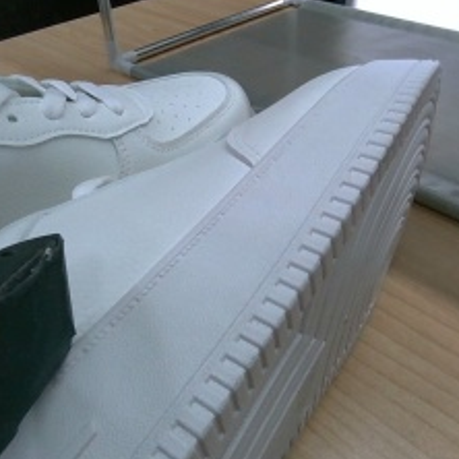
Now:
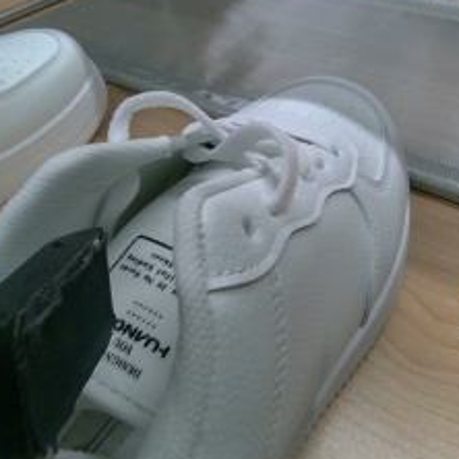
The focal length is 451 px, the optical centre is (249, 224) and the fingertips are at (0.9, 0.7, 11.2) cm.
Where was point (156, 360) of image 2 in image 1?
out of view
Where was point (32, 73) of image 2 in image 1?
[202, 121]
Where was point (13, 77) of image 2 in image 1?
[184, 124]
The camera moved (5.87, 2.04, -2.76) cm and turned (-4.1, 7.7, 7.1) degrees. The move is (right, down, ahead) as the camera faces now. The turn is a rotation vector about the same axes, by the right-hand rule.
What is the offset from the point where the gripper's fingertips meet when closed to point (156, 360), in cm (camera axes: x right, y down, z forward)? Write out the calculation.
Match in image 1: out of view, so can't triangulate
Depth: about 11.4 cm
Right of the camera = (x - centre x) * depth / focal length = (156 - 249) * 11.4 / 451 = -2.4 cm
Down from the camera = (y - centre y) * depth / focal length = (360 - 224) * 11.4 / 451 = 3.4 cm
From the fingertips = (right, down, depth) - fingertips = (-2.4, 3.4, 11.4) - (0.9, 0.7, 11.2) = (-3.3, 2.7, 0.2) cm
If I closed now, would that point be between the fingertips? no
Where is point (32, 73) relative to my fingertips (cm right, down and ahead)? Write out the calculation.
Match in image 1: (202, 121)
Lens distortion: small
Corrected for the turn = (202, 121) rotated by (4.1, -7.7, -7.1) degrees = (123, 94)
Disparity in x = 123 - 32 = 91 px
Pixels from centre = 123 - 249 = -126 px
Depth = (focal length * move right - pixels from centre * move ahead) / disparity = (451 * 5.87 - (-126) * (-2.76)) / 91 = (2647.37 - 347.76) / 91 = 2299.61 / 91 = 25.3 cm
Right of the camera: about -12.3 cm
Down from the camera: about -8.6 cm
From the fingertips = (right, down, depth) - fingertips = (-12.3, -8.6, 25.3) - (0.9, 0.7, 11.2) = (-13.2, -9.3, 14.1) cm
If I closed now, would that point be between the fingertips? no
